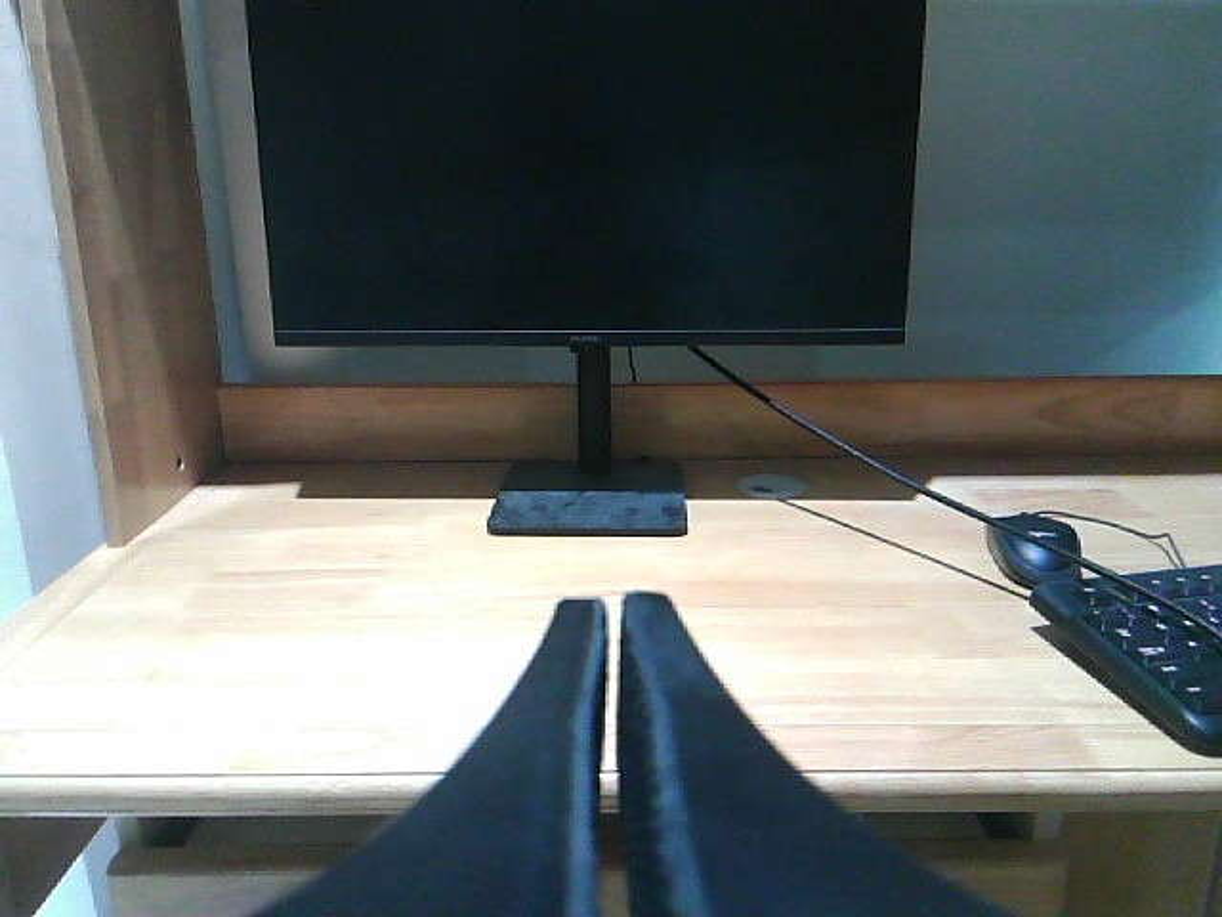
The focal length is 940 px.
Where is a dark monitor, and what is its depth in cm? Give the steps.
Position in the image: (583, 161)
Endpoints: (268, 267), (907, 267)
Size in pixels = 907 − 268 = 639 px
Physical size ≈ 54.6 cm
Depth = focal length × physical size / size in pixels = 940 × 54.6 / 639 = 80.3 cm
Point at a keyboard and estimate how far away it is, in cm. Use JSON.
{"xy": [1146, 652], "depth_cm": 56.7}
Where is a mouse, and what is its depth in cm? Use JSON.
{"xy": [1032, 547], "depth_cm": 71.9}
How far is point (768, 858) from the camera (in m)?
0.064
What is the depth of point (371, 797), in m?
0.498
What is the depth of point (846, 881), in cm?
6.1
